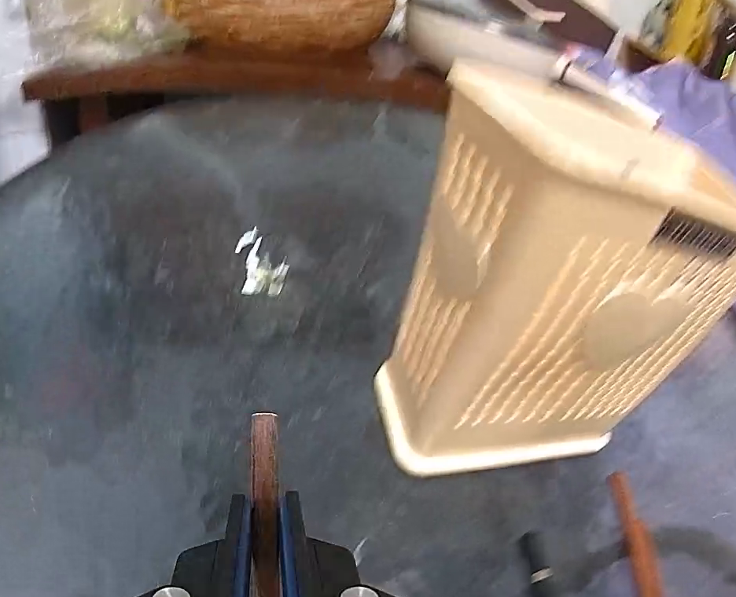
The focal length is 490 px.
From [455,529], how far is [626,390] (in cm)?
10.5

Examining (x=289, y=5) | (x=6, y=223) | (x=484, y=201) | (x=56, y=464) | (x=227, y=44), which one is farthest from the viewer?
(x=227, y=44)

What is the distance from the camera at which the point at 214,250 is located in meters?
0.302

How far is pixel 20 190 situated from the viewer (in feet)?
1.060

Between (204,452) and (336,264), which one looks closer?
(204,452)

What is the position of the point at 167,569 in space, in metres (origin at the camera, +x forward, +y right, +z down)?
(0.153, -0.075, 0.104)

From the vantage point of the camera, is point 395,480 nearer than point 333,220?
Yes

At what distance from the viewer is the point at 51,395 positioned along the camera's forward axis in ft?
0.645

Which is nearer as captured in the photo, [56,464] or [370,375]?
[56,464]

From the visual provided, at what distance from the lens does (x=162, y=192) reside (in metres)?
0.345

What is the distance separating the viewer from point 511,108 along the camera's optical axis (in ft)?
0.409

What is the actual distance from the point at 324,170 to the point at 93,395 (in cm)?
28.1

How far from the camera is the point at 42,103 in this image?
2.067 ft

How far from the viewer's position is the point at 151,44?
631mm

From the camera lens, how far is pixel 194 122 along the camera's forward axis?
0.457 m

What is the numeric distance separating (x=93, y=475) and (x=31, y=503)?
0.032 meters

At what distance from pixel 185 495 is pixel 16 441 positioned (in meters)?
0.090

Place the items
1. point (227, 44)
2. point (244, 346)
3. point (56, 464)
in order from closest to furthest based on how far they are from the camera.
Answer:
point (56, 464) < point (244, 346) < point (227, 44)

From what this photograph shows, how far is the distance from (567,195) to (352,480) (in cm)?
15.0

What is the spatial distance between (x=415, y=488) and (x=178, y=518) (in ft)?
0.348

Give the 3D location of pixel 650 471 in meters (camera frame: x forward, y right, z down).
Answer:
(0.247, 0.180, 0.094)

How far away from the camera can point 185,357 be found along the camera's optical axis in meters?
0.233

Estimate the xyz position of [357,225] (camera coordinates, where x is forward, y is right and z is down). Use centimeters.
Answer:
(35.5, -0.7, -5.4)
